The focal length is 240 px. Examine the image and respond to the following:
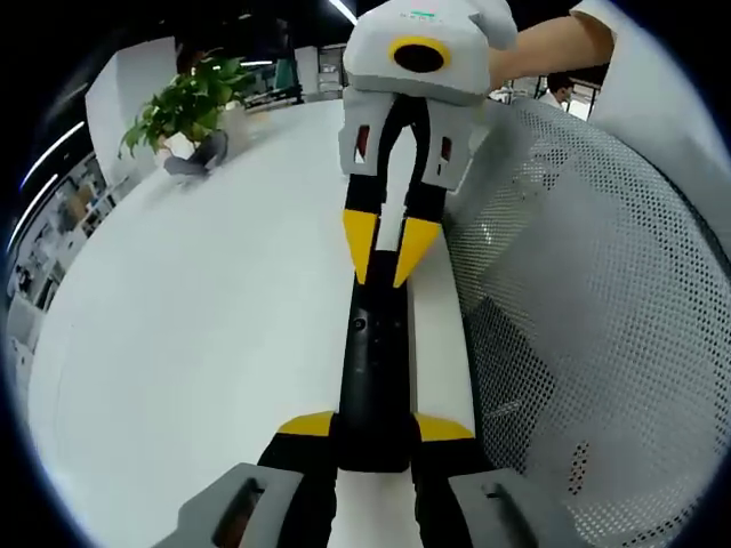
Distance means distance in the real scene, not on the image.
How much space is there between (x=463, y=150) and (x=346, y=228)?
0.092m

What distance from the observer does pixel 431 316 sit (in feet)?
0.559

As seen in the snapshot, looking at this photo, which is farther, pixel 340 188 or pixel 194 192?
pixel 194 192

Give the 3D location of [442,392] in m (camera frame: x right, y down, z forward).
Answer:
(0.039, 0.060, 0.137)

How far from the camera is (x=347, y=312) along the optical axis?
0.175 m

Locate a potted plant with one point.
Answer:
(189, 109)

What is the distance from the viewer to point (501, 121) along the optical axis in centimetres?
16.0

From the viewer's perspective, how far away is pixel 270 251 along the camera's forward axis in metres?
0.217

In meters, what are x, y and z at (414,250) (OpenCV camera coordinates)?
(0.022, -0.028, 0.150)

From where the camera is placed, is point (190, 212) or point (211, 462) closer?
point (211, 462)

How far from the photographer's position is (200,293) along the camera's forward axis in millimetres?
186

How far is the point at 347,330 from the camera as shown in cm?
15.5

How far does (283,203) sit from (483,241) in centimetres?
23.8

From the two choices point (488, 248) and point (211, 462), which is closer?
point (211, 462)

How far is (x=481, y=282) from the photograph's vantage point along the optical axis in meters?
0.218

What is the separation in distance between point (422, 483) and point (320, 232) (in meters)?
0.224

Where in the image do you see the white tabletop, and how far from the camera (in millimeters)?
[194, 331], 161 millimeters

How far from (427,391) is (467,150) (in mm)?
155

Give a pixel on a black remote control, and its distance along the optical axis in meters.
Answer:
(374, 377), 0.132 meters

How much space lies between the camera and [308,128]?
54.9 centimetres
